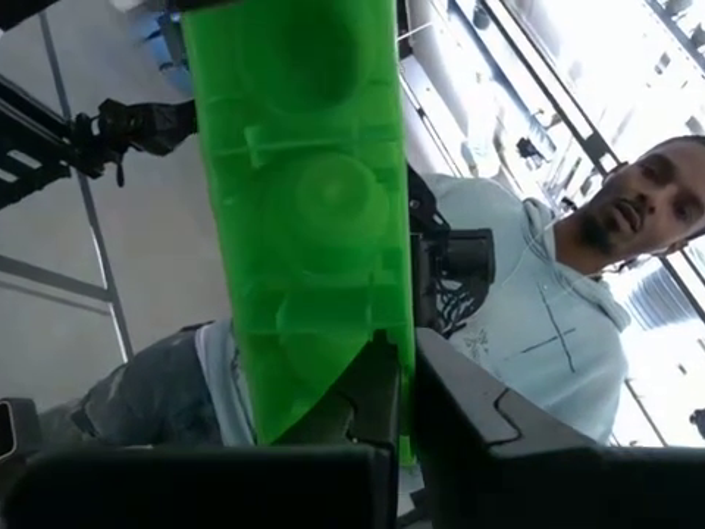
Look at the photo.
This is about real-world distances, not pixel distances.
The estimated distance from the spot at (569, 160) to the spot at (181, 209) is 2.8 meters.
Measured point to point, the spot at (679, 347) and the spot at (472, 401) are 3.6 meters apart.
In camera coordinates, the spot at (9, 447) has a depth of 0.4 meters.
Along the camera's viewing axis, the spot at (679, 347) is 3.0 meters out.
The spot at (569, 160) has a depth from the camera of 3.5 meters.
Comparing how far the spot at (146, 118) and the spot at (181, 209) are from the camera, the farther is the spot at (181, 209).
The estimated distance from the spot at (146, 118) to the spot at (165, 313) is 2.0 meters.
